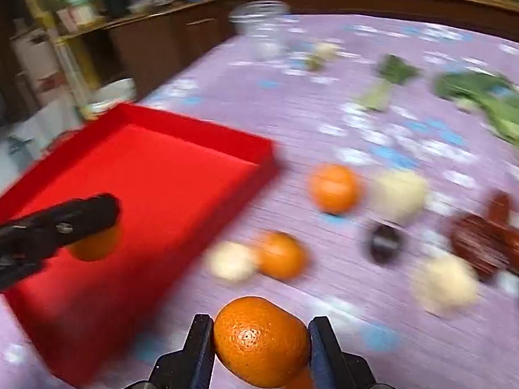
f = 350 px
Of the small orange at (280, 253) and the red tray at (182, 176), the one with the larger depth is the red tray.
